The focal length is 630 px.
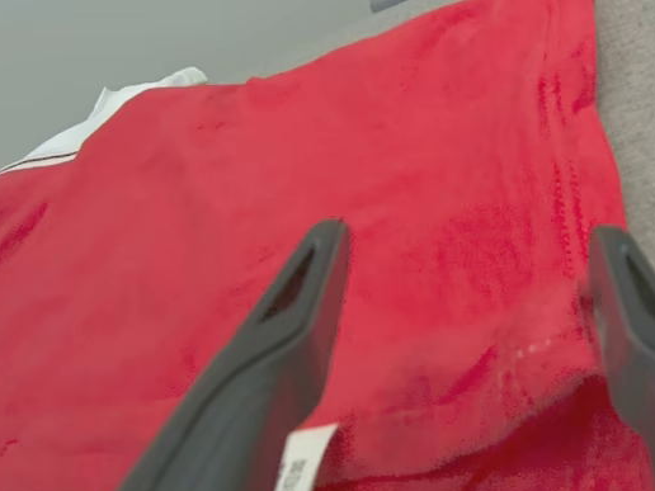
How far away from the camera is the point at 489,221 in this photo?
0.584ft

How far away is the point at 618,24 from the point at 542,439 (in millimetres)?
155

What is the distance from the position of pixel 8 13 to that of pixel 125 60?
0.378 feet

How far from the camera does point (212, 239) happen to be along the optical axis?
0.817ft

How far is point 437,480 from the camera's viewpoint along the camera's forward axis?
0.460 feet

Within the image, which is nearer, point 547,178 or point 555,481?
point 555,481

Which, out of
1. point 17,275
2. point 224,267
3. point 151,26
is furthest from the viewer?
point 151,26

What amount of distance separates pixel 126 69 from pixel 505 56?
0.612m

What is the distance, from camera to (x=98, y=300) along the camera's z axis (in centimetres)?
27.0

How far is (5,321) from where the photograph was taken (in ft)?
1.007

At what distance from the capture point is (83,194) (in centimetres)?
35.0

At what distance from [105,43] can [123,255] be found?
0.512 m

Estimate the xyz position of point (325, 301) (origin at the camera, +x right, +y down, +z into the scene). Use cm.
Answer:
(0.0, 0.8, 9.3)

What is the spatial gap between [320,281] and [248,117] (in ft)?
0.704

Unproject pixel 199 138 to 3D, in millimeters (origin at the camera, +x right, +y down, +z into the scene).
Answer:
(-57, -50, 305)

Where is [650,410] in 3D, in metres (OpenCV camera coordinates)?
(0.040, 0.021, 0.073)

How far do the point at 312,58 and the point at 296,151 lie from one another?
0.080 meters

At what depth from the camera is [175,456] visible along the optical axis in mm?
73

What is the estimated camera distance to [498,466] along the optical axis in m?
0.136

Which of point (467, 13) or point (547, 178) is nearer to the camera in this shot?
point (547, 178)

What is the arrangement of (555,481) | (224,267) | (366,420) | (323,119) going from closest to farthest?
1. (555,481)
2. (366,420)
3. (224,267)
4. (323,119)

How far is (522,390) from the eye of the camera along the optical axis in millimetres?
128

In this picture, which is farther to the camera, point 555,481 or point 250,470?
point 555,481
